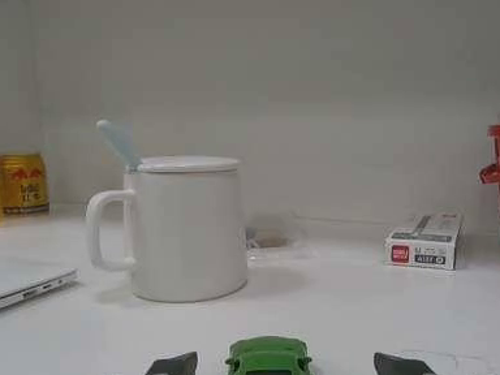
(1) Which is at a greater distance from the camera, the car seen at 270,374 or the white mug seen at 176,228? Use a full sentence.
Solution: Depth comparison of the car seen at 270,374 and the white mug seen at 176,228: the farther is the white mug.
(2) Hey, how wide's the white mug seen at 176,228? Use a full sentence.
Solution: In reality, the white mug seen at 176,228 is 0.108 m wide.
